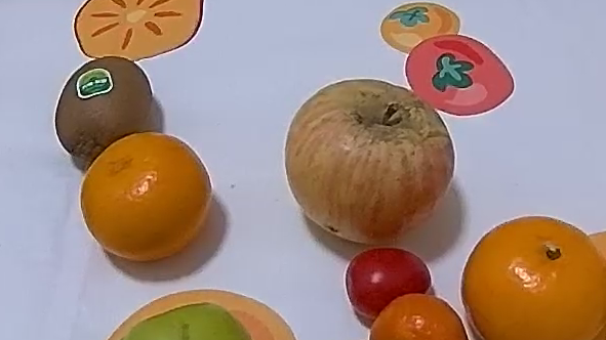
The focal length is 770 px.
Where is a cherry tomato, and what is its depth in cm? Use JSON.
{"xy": [387, 279], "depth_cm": 31.5}
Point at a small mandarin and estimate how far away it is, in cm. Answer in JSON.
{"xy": [419, 337], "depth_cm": 28.8}
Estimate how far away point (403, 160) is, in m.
0.308
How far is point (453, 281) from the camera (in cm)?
34.0
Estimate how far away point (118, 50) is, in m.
0.432
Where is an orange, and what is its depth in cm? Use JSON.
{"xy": [146, 197], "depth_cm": 31.8}
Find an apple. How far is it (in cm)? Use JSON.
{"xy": [368, 158], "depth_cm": 30.6}
